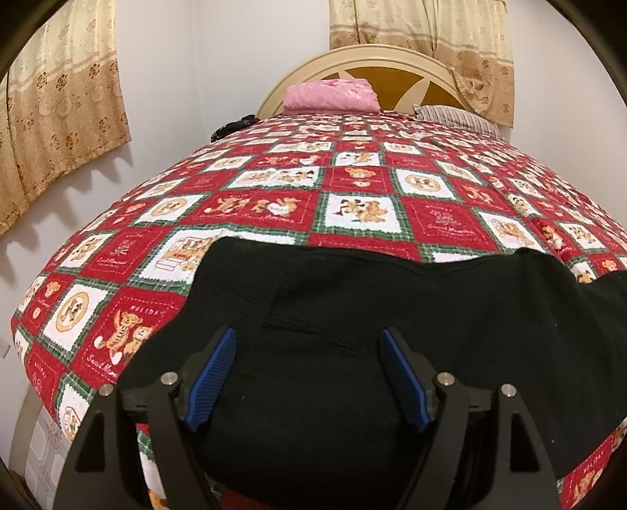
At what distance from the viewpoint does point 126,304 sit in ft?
0.518

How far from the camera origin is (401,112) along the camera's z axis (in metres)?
1.335

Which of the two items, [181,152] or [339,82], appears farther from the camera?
[181,152]

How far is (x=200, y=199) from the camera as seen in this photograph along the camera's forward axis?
297mm

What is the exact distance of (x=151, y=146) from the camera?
1.169 m

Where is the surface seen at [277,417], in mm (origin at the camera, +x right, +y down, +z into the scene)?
(-12, 61, 85)

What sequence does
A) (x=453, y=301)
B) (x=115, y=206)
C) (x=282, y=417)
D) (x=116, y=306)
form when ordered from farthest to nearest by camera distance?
(x=115, y=206) > (x=116, y=306) > (x=453, y=301) > (x=282, y=417)

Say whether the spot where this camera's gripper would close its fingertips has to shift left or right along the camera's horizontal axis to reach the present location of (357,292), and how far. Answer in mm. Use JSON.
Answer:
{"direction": "right", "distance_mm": 29}

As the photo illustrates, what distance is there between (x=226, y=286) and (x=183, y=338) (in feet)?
0.127

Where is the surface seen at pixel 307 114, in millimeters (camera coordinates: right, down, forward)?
(7, -876, 1176)

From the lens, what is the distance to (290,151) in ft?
1.513

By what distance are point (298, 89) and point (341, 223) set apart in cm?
139.2

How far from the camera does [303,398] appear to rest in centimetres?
9.3

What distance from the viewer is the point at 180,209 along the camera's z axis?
0.281 meters

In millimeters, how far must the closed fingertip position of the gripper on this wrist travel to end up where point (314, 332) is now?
13

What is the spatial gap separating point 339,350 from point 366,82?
5.691 feet

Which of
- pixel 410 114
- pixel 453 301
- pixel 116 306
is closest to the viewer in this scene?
pixel 453 301

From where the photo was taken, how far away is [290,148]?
0.478 meters

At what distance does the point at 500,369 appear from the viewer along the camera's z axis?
0.091m

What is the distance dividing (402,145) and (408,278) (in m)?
0.441

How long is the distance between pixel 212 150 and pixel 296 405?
0.655 m

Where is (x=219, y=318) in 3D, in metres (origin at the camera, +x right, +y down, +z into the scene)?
(-0.047, 0.027, 0.123)

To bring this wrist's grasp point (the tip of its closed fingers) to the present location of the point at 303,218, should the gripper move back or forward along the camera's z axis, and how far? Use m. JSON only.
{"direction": "forward", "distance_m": 0.103}

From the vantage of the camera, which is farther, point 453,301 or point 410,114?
point 410,114

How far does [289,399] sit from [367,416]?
34 millimetres

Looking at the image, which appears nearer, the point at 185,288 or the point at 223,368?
the point at 223,368

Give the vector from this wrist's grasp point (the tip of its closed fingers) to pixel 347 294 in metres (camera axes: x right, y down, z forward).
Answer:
(0.023, -0.020, 0.002)
